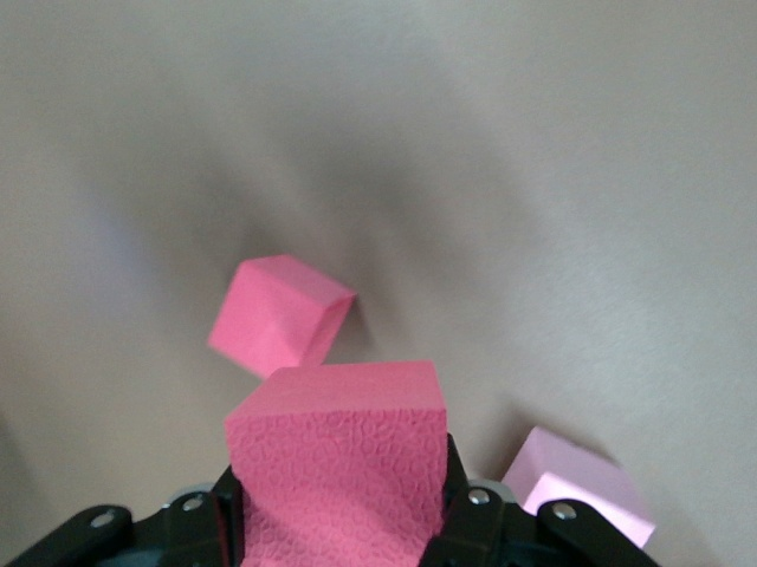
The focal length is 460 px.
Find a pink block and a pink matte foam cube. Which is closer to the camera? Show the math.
Pink block: pixel (337, 448), depth ≈ 11.9 cm
Pink matte foam cube: pixel (550, 469), depth ≈ 25.3 cm
Compare the depths: 11.9 < 25.3
Closer: pink block
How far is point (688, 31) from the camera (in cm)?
25.6
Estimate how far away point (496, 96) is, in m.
0.284
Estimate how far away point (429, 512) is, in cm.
11.9
